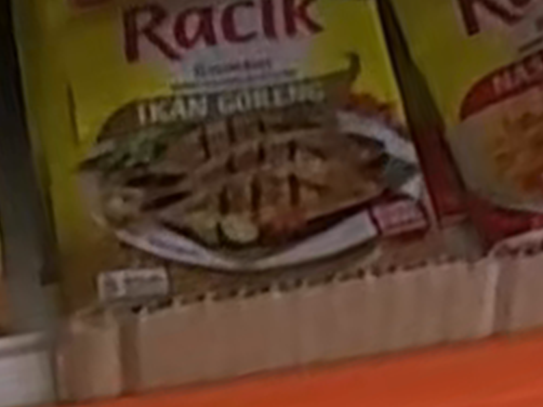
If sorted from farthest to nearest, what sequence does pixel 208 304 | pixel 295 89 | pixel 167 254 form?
pixel 295 89 > pixel 167 254 > pixel 208 304

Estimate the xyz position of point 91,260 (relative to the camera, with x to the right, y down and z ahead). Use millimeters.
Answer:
(-46, 15, 363)

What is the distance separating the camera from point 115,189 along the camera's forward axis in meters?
0.372

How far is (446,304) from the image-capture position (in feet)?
1.149

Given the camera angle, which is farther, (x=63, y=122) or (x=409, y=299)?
(x=63, y=122)

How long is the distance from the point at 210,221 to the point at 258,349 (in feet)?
0.145

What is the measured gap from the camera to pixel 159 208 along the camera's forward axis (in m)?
0.371

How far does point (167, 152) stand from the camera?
382mm

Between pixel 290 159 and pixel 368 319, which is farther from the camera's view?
pixel 290 159

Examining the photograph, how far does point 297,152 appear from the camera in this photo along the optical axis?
0.388 m

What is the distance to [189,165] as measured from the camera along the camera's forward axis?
380mm

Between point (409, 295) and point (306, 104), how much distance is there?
0.079 metres

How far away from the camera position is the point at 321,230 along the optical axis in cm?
37.2

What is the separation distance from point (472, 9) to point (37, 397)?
0.572 ft

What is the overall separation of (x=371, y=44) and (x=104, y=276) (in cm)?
11.1

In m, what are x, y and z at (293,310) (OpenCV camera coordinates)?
(0.005, 0.025, 0.338)

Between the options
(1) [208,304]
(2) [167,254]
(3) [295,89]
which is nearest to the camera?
(1) [208,304]

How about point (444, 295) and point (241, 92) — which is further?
point (241, 92)

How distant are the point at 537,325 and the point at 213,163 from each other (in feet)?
0.311

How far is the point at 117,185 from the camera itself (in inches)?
14.70

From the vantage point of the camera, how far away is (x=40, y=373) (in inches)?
13.18

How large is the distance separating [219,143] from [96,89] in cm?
3.8

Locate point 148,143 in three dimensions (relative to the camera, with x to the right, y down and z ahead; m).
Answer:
(-0.033, -0.016, 0.382)
